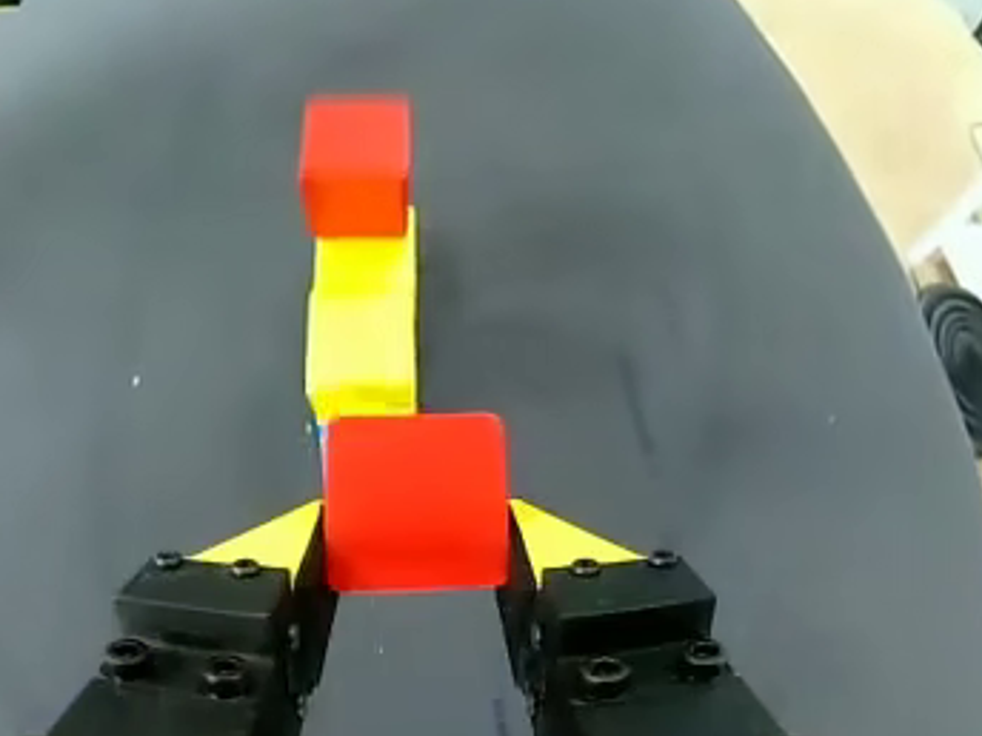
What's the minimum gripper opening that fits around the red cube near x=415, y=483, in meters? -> 0.029 m
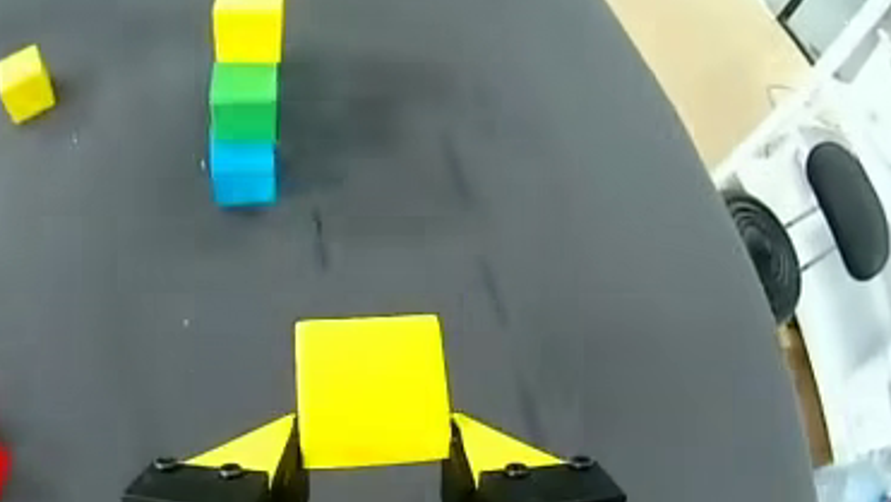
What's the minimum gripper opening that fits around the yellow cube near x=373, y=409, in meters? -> 0.032 m
